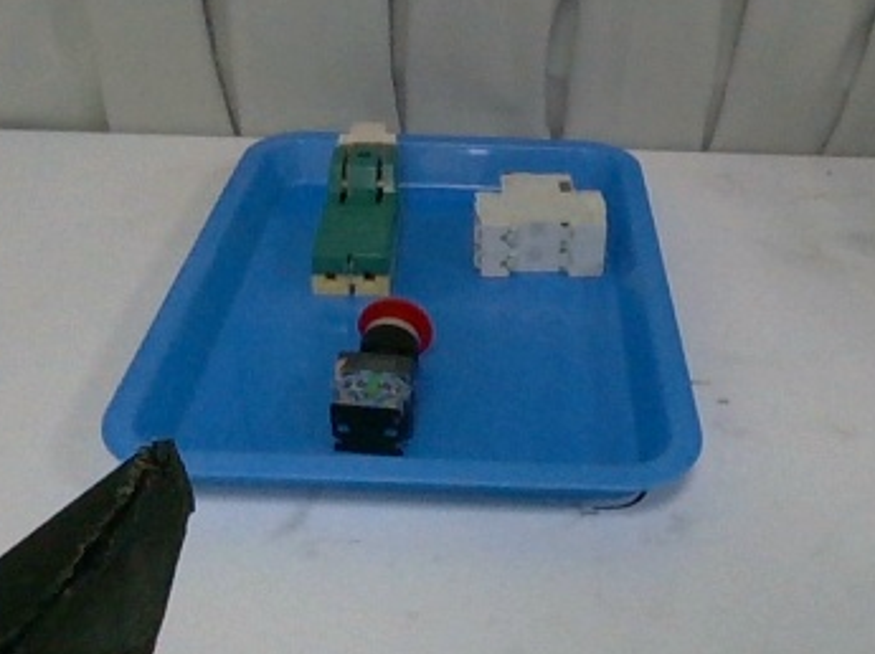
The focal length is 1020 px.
How much approach distance remains between the fingertips and the blue tray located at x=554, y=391?
A) 62.0 centimetres B) 17.5 centimetres C) 9.3 centimetres D) 33.0 centimetres
=> D
